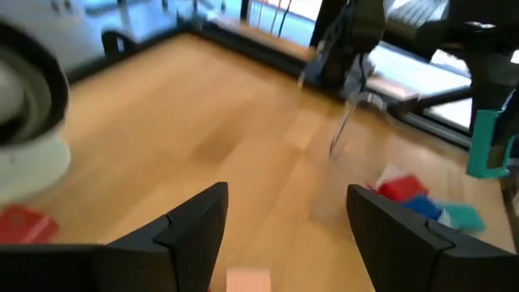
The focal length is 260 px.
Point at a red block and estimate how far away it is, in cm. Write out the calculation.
Position in the image: (404, 187)
Opposite edges: (398, 177), (406, 201)
Size in pixels = sqrt((406 - 398)^2 + (201 - 177)^2) = 25 px
True size ≈ 3.6 cm
Depth = focal length * true size / size in pixels = 260 * 3.6 / 25 = 37.4 cm
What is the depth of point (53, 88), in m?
0.253
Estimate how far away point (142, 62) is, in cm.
51.9
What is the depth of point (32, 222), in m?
0.253
